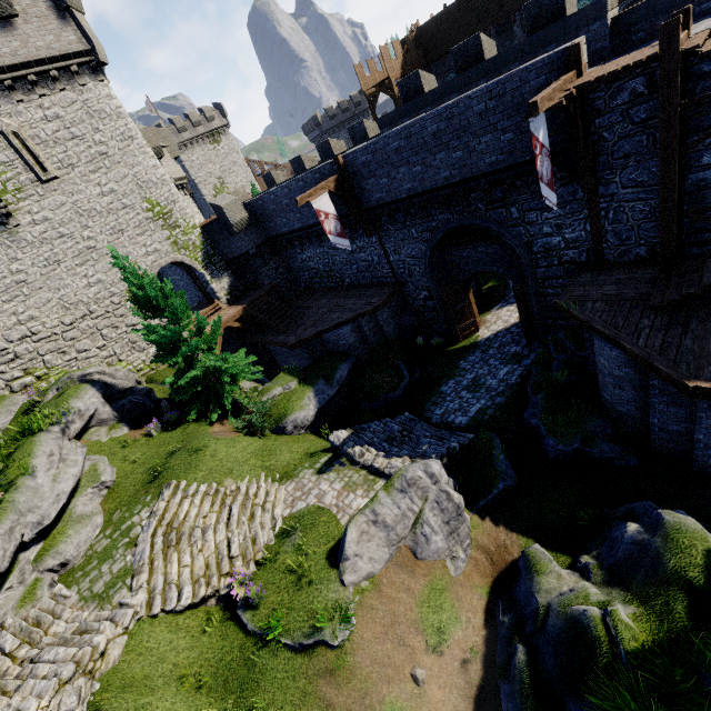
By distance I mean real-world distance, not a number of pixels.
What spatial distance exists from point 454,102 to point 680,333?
1017 centimetres

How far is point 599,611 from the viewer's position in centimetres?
639

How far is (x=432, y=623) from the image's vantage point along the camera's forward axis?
28.4 feet

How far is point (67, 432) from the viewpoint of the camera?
13.3 metres

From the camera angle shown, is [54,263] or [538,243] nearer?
[538,243]

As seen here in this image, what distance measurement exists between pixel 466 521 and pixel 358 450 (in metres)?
4.06

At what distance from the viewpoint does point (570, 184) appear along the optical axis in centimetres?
1230

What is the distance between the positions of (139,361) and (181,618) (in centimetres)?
1529

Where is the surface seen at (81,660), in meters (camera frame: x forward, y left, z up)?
(7.40, 5.70, -6.35)

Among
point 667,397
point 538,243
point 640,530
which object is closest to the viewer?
point 640,530

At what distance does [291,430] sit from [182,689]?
342 inches

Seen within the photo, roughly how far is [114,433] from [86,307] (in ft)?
27.6

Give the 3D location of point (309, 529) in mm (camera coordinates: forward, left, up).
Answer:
(10500, 1362, -5135)

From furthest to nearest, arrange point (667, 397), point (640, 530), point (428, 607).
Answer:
point (667, 397) → point (428, 607) → point (640, 530)

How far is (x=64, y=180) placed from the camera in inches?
711

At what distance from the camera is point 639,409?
1074 cm

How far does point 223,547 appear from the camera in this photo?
1029 centimetres

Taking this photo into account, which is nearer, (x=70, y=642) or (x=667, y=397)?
(x=70, y=642)

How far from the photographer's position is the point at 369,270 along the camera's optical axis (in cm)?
2125

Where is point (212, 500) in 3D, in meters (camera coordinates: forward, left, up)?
(11.80, 4.74, -4.81)

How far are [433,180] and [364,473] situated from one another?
11.9 metres

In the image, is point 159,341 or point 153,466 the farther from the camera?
point 159,341

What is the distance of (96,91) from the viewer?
1861cm
